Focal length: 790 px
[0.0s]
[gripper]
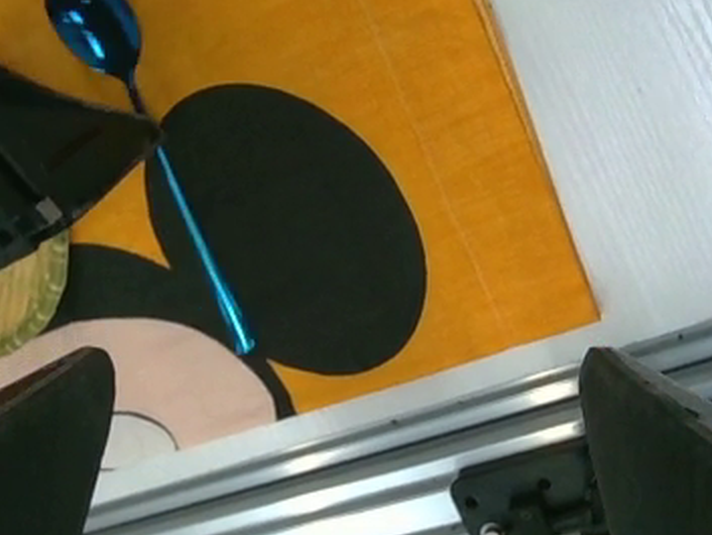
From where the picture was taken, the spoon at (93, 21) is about 370 millimeters away.
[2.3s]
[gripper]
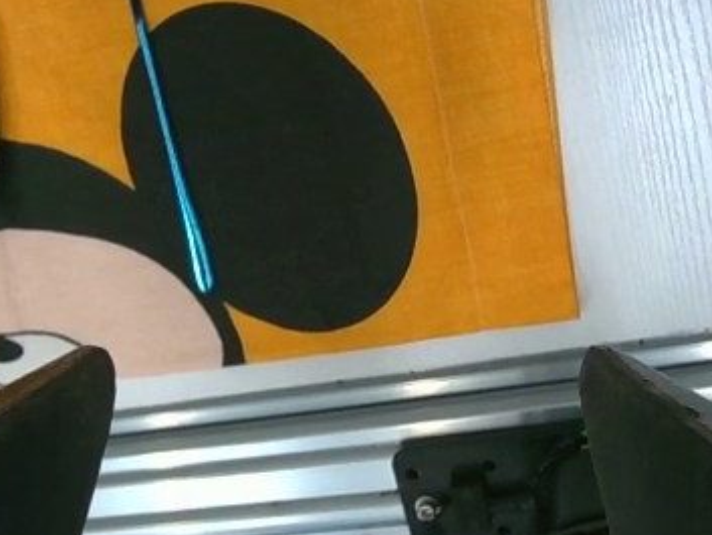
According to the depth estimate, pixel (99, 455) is 145 millimeters from the camera.
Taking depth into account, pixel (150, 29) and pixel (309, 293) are 145 millimeters apart.
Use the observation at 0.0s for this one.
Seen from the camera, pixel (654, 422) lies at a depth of 113 millimeters.
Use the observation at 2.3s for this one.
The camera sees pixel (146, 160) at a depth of 381 millimeters.
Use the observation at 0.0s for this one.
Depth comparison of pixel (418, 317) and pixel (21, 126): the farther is pixel (418, 317).
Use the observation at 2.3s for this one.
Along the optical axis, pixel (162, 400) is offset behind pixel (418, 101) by 86 millimeters.
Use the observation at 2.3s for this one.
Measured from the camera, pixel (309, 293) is 393 millimeters away.
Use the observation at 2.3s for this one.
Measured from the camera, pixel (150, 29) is 357 millimeters away.
